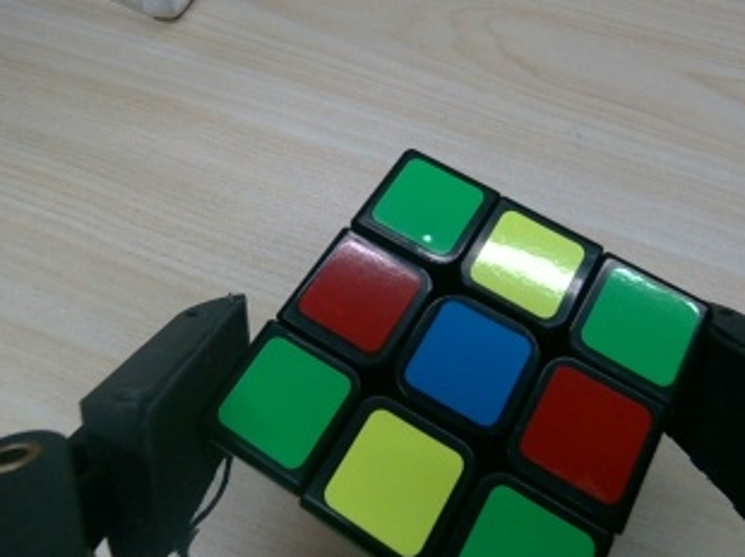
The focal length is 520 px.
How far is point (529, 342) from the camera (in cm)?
7.2
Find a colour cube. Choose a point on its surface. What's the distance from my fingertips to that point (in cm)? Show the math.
Where the fingertips would meet: at (446, 318), depth ≈ 11.2 cm
Colour cube: at (450, 394), depth ≈ 7.0 cm
Ahead = object depth - fingertip depth = 7.0 - 11.2 = -4.2 cm
Right of the fingertips ≈ -0.3 cm
Down from the fingertips ≈ 0.8 cm
Distance = √(ahead² + right² + down²) = √((-4.2)² + (-0.3)² + 0.8²) = 4.3 cm
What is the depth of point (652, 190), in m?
0.154
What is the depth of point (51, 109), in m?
0.166
